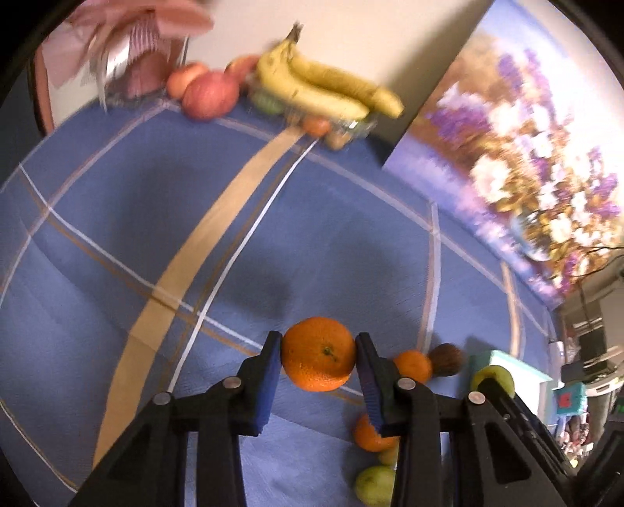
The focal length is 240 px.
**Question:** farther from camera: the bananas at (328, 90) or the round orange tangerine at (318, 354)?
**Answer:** The bananas

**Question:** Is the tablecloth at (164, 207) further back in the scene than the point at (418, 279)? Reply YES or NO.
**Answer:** NO

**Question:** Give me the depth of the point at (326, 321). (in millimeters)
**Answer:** Roughly 113 mm

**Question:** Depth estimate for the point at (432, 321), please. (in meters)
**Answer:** Roughly 0.228 m

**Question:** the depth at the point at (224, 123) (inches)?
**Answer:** Roughly 9.8 in

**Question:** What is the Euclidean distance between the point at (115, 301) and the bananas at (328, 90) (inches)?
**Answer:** Roughly 13.3 in

